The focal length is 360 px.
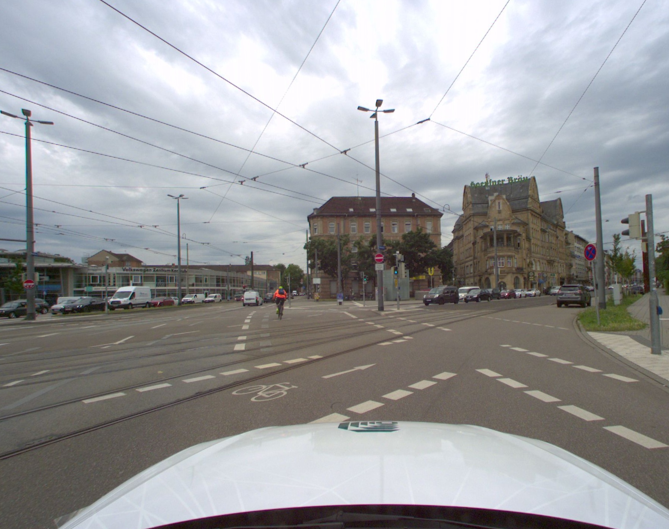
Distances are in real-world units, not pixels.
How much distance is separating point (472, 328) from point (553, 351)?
15.3ft

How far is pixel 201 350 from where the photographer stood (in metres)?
9.37

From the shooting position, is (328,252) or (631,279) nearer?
(631,279)

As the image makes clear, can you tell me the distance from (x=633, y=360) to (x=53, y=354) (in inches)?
528

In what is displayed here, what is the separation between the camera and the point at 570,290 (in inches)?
958

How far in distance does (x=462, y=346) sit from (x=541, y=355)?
5.88 feet

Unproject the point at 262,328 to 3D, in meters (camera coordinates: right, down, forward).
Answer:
(-2.80, 2.55, 14.75)

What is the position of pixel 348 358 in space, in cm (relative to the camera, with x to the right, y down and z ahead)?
(31, 194, 750)

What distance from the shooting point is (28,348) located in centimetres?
1121

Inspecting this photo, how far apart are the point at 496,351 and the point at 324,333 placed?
5.89 meters

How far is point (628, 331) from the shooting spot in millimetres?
10581

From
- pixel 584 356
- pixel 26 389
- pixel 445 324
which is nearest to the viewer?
pixel 26 389

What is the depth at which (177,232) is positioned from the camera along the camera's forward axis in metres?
49.3

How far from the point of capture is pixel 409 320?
16.4m

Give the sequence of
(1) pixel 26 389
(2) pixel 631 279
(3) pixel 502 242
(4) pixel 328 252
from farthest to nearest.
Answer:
(3) pixel 502 242, (4) pixel 328 252, (2) pixel 631 279, (1) pixel 26 389

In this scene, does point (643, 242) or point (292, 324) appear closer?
point (643, 242)

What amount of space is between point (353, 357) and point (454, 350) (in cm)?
254

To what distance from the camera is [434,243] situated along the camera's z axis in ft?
224

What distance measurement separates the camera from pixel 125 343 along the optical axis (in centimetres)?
1164

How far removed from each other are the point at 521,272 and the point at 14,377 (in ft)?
248

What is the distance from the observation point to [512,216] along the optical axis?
71.7 m

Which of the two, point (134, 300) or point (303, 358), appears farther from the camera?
point (134, 300)

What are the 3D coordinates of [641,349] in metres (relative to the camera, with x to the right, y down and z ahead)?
(7.02, 1.91, 7.68)
